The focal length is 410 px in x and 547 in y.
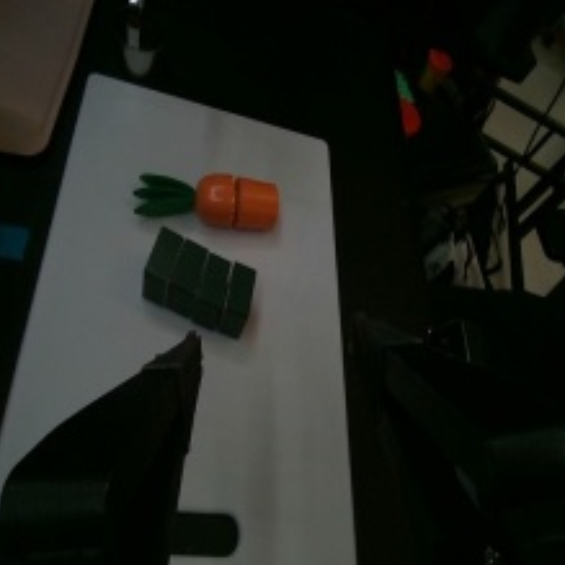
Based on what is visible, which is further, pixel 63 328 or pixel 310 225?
pixel 310 225

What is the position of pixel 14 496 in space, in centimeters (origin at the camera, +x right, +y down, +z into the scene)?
(-4.7, 2.8, 6.9)

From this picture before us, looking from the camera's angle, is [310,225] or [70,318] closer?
[70,318]

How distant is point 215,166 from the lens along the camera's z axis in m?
0.399

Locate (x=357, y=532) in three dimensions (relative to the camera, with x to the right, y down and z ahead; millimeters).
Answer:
(59, 149, 322)

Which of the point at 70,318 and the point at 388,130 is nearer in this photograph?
the point at 70,318

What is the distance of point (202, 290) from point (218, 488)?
0.371 feet

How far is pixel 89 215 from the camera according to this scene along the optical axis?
341 mm

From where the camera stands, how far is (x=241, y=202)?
360mm

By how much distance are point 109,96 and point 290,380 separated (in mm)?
267

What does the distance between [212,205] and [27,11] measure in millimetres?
243

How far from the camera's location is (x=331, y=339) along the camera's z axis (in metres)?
0.374

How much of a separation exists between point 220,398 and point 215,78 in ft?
0.863

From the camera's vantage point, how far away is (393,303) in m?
0.410

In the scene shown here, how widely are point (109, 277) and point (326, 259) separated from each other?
0.200 meters

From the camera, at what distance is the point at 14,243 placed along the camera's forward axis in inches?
12.30

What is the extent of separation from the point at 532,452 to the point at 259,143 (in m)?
0.382

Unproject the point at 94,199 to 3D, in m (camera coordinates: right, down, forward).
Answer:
(-0.165, -0.054, 0.347)

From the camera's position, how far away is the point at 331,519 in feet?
1.046

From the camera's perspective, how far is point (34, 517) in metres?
0.068

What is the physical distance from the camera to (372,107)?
1.635 feet
